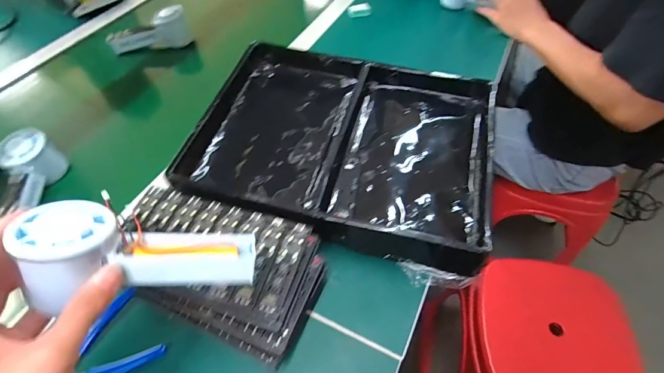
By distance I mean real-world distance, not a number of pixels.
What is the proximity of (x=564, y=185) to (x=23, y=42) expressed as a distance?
1.199 metres

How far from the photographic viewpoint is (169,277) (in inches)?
9.83

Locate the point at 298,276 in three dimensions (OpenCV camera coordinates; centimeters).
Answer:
(-3.3, 8.8, 33.9)

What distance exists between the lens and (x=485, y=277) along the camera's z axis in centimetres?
69.6

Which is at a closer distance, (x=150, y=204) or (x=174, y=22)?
(x=150, y=204)

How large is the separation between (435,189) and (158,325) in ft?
1.156

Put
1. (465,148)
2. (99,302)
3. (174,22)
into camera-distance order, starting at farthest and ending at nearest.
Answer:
(174,22)
(465,148)
(99,302)

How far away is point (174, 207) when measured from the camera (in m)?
0.385

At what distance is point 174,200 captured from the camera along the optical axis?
389 millimetres

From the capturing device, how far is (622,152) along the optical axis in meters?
0.750

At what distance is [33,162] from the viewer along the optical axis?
464 millimetres

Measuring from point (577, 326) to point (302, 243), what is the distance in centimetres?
56.6

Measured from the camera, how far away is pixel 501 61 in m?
0.646

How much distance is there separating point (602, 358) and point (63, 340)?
2.529 ft

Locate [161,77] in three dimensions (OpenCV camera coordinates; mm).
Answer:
(-368, -236, 749)

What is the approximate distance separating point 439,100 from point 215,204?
0.351m

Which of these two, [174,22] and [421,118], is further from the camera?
[174,22]

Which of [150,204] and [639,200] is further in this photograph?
[639,200]

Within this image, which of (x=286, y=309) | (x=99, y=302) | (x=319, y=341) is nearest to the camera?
(x=99, y=302)

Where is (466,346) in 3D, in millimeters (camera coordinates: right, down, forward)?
(259, 308, 664)

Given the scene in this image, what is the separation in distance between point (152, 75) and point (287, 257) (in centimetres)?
61.0

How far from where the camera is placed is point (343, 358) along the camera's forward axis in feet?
1.135

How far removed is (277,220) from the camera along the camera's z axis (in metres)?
0.366
